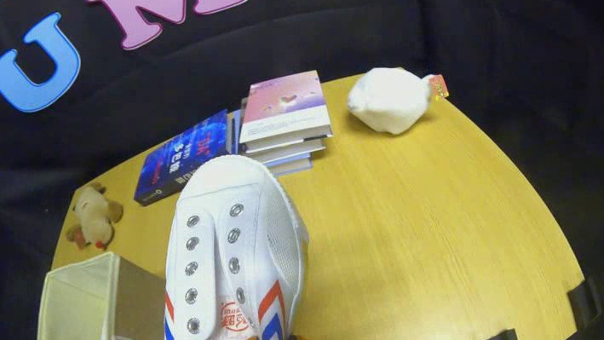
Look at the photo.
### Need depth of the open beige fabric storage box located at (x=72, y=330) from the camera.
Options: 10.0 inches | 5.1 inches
10.0 inches

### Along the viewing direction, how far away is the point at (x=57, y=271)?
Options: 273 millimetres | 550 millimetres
273 millimetres

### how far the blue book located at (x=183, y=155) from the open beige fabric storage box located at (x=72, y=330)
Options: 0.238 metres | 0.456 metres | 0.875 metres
0.456 metres

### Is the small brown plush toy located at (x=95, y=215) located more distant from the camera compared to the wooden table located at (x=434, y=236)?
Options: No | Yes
Yes

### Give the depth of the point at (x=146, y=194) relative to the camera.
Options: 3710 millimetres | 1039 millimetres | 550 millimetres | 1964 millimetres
550 millimetres

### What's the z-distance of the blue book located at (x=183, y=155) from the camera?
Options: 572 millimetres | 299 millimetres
572 millimetres

